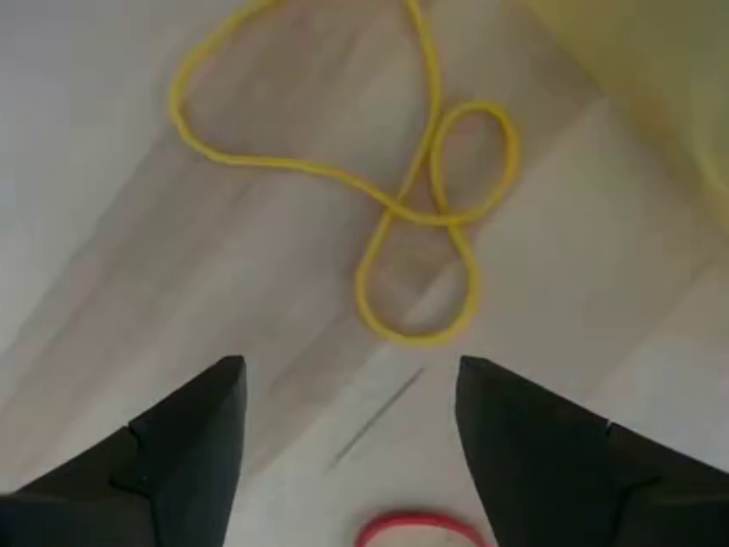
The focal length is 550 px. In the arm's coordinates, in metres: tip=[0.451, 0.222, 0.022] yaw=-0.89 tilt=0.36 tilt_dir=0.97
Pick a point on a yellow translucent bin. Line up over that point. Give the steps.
Yellow translucent bin: at (714, 59)
Going straight down, the gripper lands at: (363, 367)
Error right in the image ≈ 0.080 m
Error up in the image ≈ 0.072 m
Image right, in the arm's axes = (cos(yaw), sin(yaw)) = (cos(-0.89), sin(-0.89)) = (0.629, -0.777)
Image up, in the arm's axes = (-sin(yaw), cos(yaw)) = (0.777, 0.629)
Move = error right × image right + error up × image up = 0.080 × (0.629, -0.777) + 0.072 × (0.777, 0.629) = (0.106, -0.017) m
Target = tip + move = (0.451, 0.222) + (0.106, -0.017) = (0.557, 0.205) m
Length of the move = √(0.106² + (-0.017)²) = 0.107 m
Lined up to begin with (within 0.02 m)? 0.107 ≥ 0.02, so no
